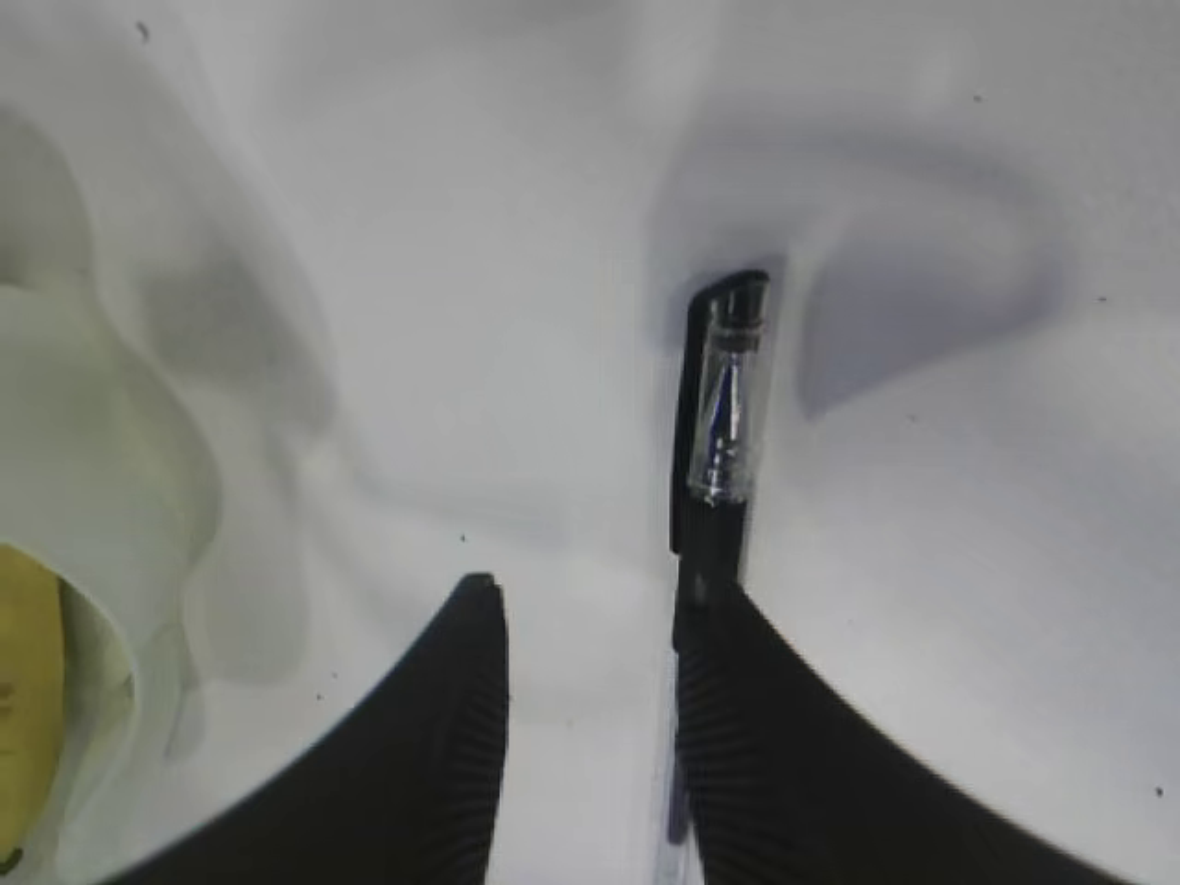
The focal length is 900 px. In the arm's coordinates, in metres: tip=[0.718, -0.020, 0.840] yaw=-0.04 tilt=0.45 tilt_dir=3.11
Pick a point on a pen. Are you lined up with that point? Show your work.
Pen: pixel (718, 415)
Going straight down, the gripper lands at: (677, 472)
Error right in the picture ≈ 0.006 m
Error up in the picture ≈ 0.011 m
Picture right, in the arm's axes = (cos(yaw), sin(yaw)) = (cos(-0.04), sin(-0.04)) = (0.999, -0.040)
Picture up, in the arm's axes = (-sin(yaw), cos(yaw)) = (0.040, 0.999)
Move = error right × picture right + error up × picture up = 0.006 × (0.999, -0.040) + 0.011 × (0.040, 0.999) = (0.006, 0.011) m
New position = tip + move = (0.718, -0.020) + (0.006, 0.011) = (0.724, -0.009) m
Distance to move = √(0.006² + 0.011²) = 0.013 m
Lined up (within 0.02 m)? 0.013 < 0.02, so yes
